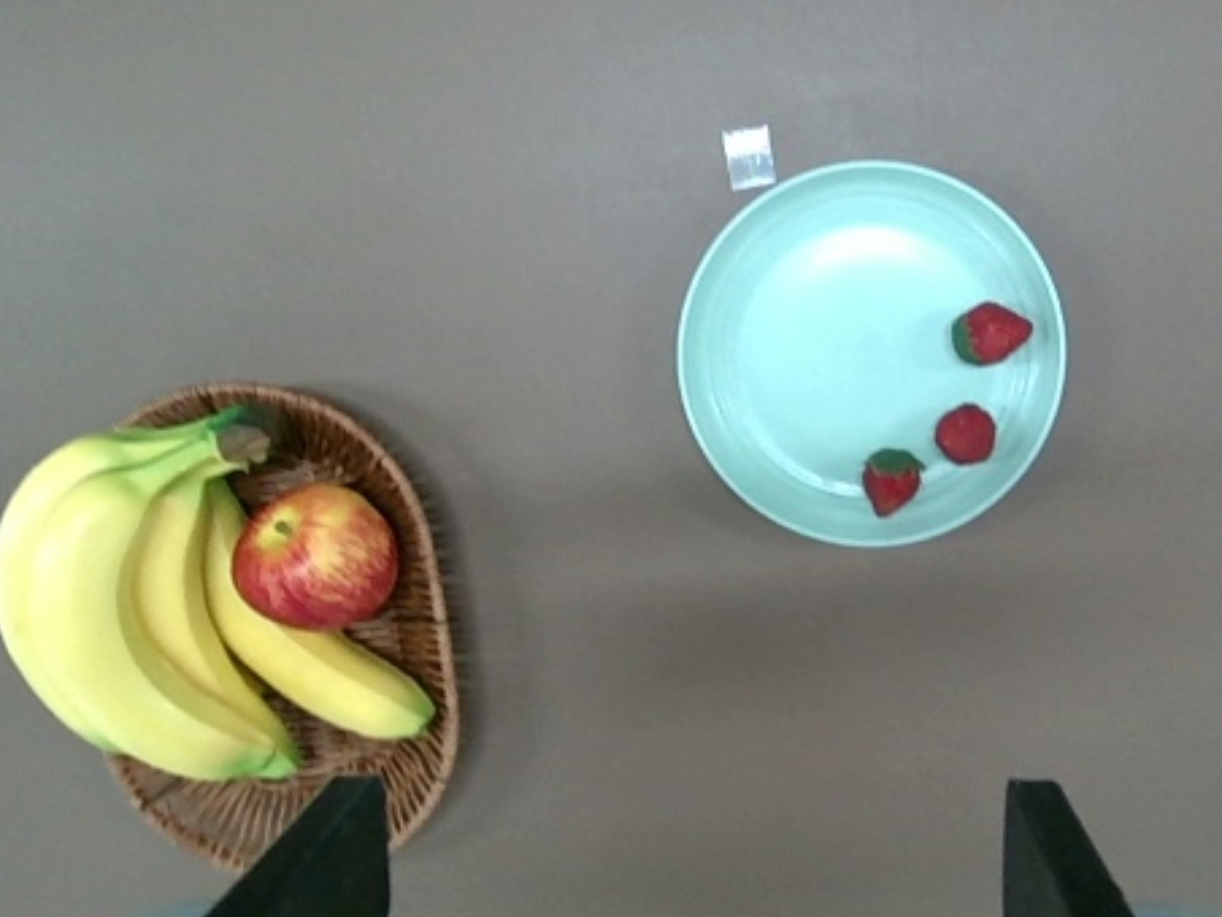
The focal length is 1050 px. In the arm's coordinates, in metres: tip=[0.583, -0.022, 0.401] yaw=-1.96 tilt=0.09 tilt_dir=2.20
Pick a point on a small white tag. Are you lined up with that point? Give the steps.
Small white tag: pixel (747, 158)
Spot straight below the gripper: (781, 400)
Error right in the image ≈ -0.017 m
Error up in the image ≈ 0.127 m
Image right, in the arm's axes = (cos(yaw), sin(yaw)) = (cos(-1.96), sin(-1.96)) = (-0.379, -0.925)
Image up, in the arm's axes = (-sin(yaw), cos(yaw)) = (0.925, -0.379)
Move = error right × image right + error up × image up = -0.017 × (-0.379, -0.925) + 0.127 × (0.925, -0.379) = (0.124, -0.032) m
Goal = tip + move = (0.583, -0.022) + (0.124, -0.032) = (0.707, -0.054) m
Length of the move = √(0.124² + (-0.032)²) = 0.128 m
Lined up (within 0.02 m)? 0.128 ≥ 0.02, so no
